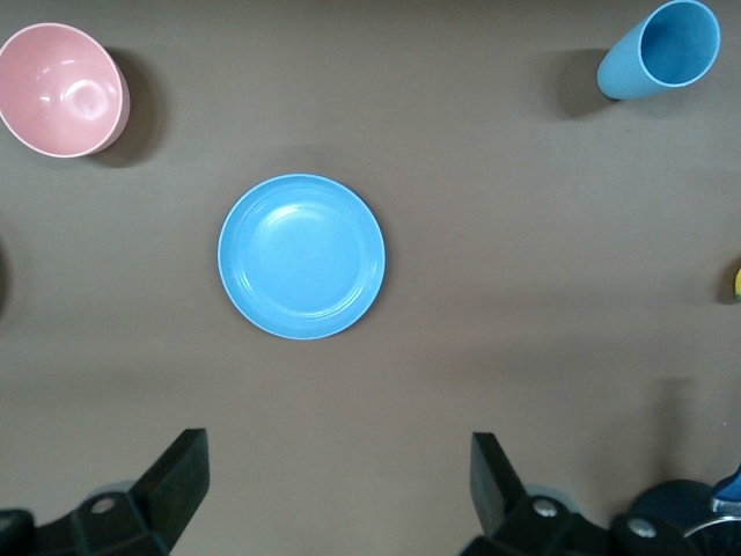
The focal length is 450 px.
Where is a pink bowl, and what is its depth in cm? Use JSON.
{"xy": [63, 87], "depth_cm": 50.9}
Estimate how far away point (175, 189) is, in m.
0.542
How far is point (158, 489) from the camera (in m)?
0.114
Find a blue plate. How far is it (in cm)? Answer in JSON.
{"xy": [302, 254], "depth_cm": 54.9}
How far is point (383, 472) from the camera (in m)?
0.600
